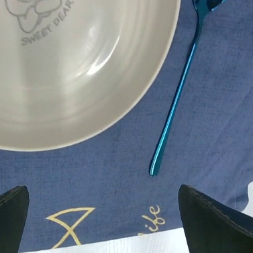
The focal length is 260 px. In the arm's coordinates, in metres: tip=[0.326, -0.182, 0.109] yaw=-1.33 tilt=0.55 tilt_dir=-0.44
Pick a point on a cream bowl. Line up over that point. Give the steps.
Cream bowl: pixel (50, 82)
Spot straight below the gripper: (73, 148)
Error right in the picture ≈ -0.009 m
Error up in the picture ≈ 0.048 m
Picture right, in the arm's axes = (cos(yaw), sin(yaw)) = (cos(-1.33), sin(-1.33)) = (0.238, -0.971)
Picture up, in the arm's axes = (-sin(yaw), cos(yaw)) = (0.971, 0.238)
Move = error right × picture right + error up × picture up = -0.009 × (0.238, -0.971) + 0.048 × (0.971, 0.238) = (0.044, 0.020) m
New position = tip + move = (0.326, -0.182) + (0.044, 0.020) = (0.370, -0.162) m
Length of the move = √(0.044² + 0.020²) = 0.048 m
Already lined up (within 0.02 m)? 0.048 ≥ 0.02, so no
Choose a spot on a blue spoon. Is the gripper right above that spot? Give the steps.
Blue spoon: pixel (177, 103)
Spot straight below the gripper: (73, 148)
Error right in the picture ≈ 0.109 m
Error up in the picture ≈ 0.019 m
Picture right, in the arm's axes = (cos(yaw), sin(yaw)) = (cos(-1.33), sin(-1.33)) = (0.238, -0.971)
Picture up, in the arm's axes = (-sin(yaw), cos(yaw)) = (0.971, 0.238)
Move = error right × picture right + error up × picture up = 0.109 × (0.238, -0.971) + 0.019 × (0.971, 0.238) = (0.044, -0.101) m
New position = tip + move = (0.326, -0.182) + (0.044, -0.101) = (0.370, -0.283) m
Length of the move = √(0.044² + (-0.101)²) = 0.110 m
Lined up (within 0.02 m)? 0.110 ≥ 0.02, so no
